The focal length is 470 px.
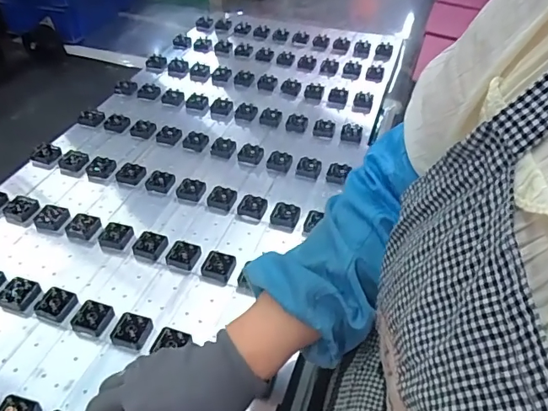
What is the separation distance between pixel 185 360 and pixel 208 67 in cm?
77.4

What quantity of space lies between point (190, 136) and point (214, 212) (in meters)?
0.185

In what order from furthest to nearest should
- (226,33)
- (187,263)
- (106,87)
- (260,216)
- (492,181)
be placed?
(226,33) → (106,87) → (260,216) → (187,263) → (492,181)

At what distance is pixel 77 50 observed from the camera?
3.719ft

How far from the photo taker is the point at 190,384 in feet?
1.139

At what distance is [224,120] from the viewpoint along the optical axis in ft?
2.848

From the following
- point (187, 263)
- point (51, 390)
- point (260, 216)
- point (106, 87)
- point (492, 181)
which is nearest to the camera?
point (492, 181)

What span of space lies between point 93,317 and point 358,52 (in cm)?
85.9

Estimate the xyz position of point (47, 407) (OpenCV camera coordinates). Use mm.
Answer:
(-222, 198, 461)

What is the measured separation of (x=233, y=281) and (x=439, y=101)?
0.350 metres

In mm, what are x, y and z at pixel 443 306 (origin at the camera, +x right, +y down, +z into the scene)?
(85, 50, 235)

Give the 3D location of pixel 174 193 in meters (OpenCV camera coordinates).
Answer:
(-0.149, -0.018, 0.699)

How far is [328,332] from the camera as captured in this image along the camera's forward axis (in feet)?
1.218

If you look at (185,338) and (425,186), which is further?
(185,338)

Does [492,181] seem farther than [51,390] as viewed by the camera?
No

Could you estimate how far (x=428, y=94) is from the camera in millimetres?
330

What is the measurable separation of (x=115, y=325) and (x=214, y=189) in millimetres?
248

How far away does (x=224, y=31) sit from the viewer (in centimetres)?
118.3

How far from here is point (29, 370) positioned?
490mm

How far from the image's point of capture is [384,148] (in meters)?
0.394

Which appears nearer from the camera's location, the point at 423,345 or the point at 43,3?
the point at 423,345

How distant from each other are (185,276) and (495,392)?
1.445 ft

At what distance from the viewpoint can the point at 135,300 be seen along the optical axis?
0.561 metres
